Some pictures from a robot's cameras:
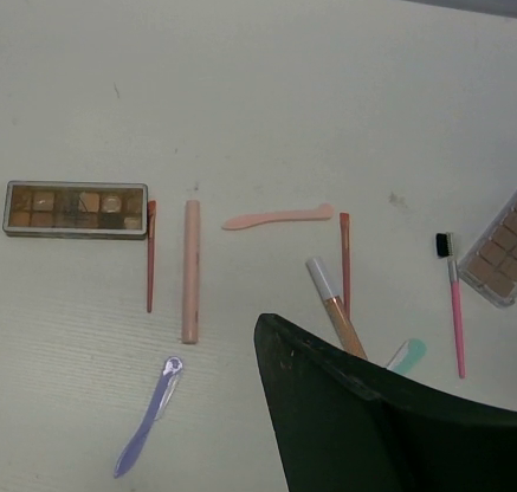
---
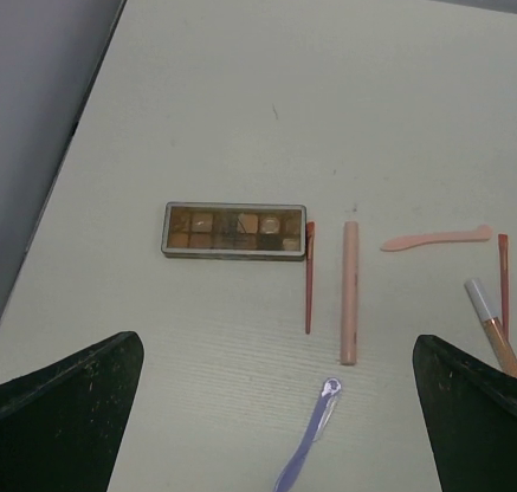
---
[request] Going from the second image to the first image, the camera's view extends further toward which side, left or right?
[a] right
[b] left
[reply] a
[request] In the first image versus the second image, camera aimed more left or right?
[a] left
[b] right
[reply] b
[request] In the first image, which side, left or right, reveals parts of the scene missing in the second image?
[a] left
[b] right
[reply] b
